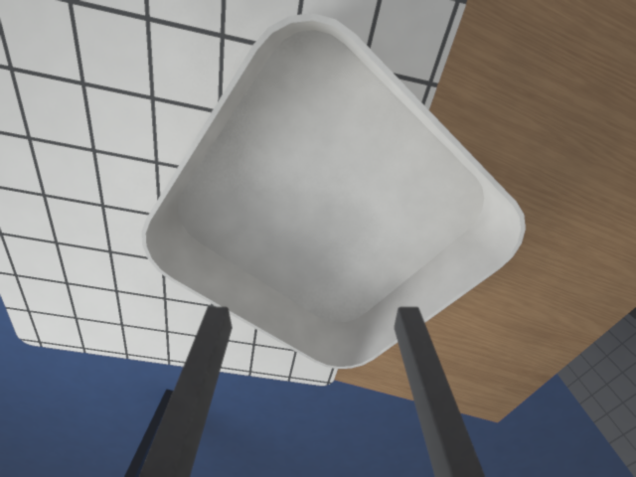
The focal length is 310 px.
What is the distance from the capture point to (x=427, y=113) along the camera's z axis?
15.5 centimetres

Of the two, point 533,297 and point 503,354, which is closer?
point 533,297

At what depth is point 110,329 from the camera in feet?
1.010

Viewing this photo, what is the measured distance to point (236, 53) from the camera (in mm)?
189

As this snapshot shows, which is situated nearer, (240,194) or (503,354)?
(240,194)

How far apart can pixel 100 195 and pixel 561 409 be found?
184.2cm

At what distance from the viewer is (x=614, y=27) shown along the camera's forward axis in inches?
7.08

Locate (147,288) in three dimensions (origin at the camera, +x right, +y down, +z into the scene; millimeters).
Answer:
(-155, 46, 281)

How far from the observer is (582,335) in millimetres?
303

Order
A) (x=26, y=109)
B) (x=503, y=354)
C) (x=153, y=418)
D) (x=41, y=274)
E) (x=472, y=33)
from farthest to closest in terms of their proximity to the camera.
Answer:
(x=153, y=418), (x=503, y=354), (x=41, y=274), (x=26, y=109), (x=472, y=33)

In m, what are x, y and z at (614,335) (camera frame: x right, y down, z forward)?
(0.455, 0.148, 0.474)

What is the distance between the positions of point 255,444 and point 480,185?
1.741 m

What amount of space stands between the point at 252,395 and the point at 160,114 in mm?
1372

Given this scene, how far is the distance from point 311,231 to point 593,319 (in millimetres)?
282

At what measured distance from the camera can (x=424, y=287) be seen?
244 mm

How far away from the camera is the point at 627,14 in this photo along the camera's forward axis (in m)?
0.177

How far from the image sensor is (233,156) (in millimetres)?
217
